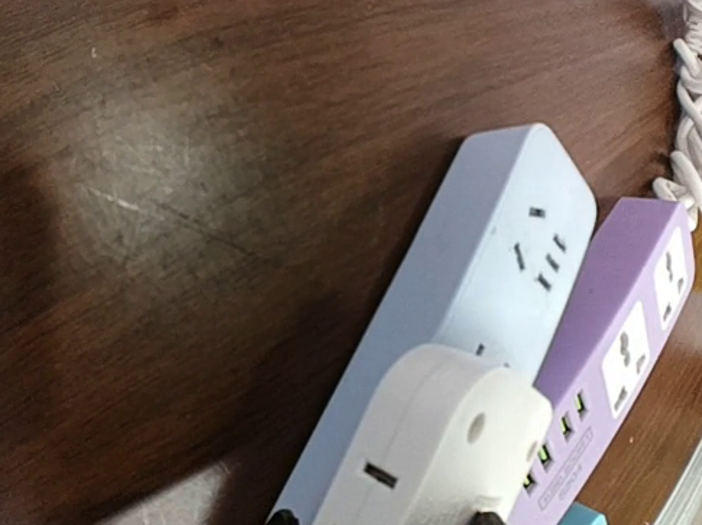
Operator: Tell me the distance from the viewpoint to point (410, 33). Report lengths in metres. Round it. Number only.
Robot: 0.13
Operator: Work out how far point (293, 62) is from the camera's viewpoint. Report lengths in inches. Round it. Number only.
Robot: 4
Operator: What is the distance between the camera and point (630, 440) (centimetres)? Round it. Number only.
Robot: 24
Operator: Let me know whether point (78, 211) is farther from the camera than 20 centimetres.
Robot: no
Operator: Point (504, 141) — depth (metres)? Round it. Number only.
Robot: 0.12
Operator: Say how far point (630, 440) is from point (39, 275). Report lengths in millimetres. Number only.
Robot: 297
